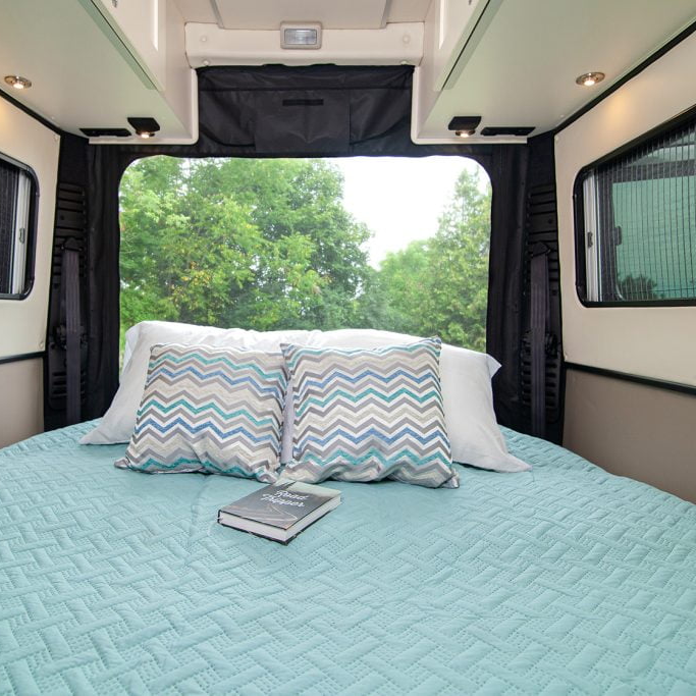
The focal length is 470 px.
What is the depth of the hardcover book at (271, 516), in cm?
114.0
